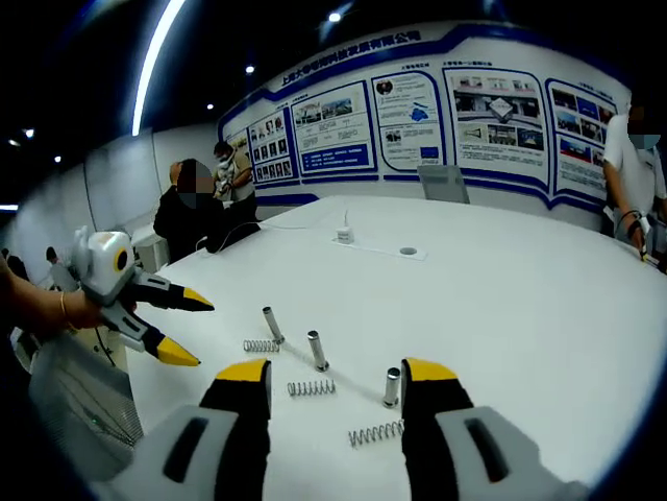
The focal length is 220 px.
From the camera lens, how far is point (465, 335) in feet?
0.801

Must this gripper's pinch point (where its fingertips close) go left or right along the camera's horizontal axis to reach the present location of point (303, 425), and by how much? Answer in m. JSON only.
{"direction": "left", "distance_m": 0.038}

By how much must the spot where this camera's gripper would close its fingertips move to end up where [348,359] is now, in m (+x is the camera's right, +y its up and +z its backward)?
(0.009, -0.062, -0.121)

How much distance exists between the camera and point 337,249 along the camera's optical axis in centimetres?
55.1

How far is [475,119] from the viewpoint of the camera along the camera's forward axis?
1.368m

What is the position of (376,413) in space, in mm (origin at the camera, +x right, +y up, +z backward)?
(39, -154, -175)

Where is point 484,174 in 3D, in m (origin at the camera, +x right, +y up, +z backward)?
(1.343, 0.761, -1.577)

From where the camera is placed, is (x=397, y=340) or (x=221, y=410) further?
(x=397, y=340)

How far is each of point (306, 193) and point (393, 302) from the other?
2.943 metres

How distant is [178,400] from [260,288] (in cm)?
27.6

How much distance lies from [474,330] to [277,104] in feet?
11.384

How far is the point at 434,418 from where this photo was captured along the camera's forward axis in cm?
5.0

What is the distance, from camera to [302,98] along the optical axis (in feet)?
7.544

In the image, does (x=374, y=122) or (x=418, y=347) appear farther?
(x=374, y=122)

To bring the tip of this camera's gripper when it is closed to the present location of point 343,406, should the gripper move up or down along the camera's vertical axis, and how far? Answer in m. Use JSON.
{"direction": "down", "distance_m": 0.091}

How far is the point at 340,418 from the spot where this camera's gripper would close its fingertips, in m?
0.109

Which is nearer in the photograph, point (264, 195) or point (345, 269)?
point (345, 269)

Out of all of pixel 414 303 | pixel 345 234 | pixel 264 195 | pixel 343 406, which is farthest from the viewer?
pixel 264 195

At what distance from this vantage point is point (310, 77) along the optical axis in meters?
2.081

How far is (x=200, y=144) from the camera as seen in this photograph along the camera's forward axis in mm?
3540

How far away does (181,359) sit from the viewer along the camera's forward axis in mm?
164

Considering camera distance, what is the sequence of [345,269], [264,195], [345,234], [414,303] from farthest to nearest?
[264,195] > [345,234] > [345,269] > [414,303]

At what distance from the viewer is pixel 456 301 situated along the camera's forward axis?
31.0 cm

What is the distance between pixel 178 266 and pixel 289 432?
2.231ft

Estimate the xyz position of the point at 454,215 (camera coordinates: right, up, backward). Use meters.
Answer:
(0.434, 0.157, -0.719)

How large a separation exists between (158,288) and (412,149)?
225.0cm

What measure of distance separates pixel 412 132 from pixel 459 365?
2.180m
